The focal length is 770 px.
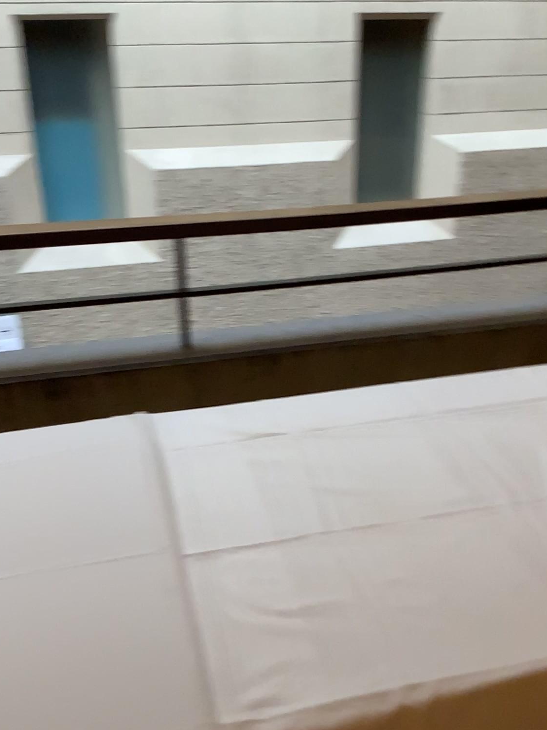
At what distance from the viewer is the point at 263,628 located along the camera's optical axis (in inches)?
42.8

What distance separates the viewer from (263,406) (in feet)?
5.56

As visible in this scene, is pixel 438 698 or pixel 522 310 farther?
pixel 522 310

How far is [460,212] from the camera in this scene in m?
2.67

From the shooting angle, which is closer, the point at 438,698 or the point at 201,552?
the point at 438,698

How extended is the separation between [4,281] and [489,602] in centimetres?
180

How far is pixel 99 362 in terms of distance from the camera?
2.52 meters

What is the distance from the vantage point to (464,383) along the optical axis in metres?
1.76

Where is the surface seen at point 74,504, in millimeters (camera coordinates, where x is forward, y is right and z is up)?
(1363, -349, -243)

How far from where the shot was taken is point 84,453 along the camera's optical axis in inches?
59.8

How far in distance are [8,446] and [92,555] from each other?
17.0 inches

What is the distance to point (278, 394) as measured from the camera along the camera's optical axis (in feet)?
8.39

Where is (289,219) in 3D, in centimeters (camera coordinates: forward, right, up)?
(254, 5, 48)

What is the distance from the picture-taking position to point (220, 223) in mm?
2490

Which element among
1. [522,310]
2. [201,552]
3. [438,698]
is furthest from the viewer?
[522,310]

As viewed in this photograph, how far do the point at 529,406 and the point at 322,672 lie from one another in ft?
2.90

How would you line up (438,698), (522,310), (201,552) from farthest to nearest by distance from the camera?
(522,310) → (201,552) → (438,698)

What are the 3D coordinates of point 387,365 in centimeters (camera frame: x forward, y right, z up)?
(270, 40, 0)

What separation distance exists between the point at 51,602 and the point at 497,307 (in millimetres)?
2210

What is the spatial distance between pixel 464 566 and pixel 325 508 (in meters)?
0.26

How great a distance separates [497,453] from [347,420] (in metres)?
0.31

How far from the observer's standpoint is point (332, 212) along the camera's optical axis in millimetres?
2595
